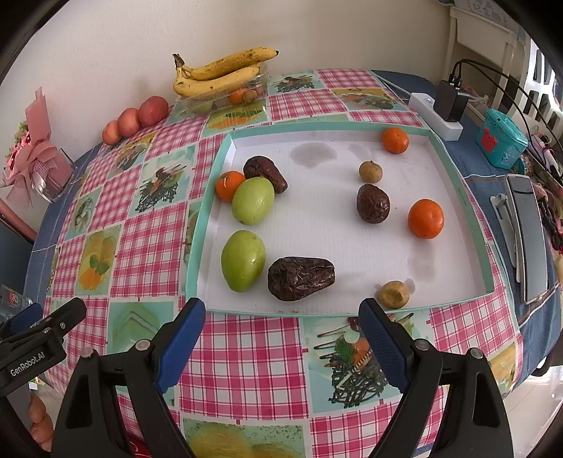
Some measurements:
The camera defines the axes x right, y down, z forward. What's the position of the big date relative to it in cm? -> (1.6, 2.8, 16.1)
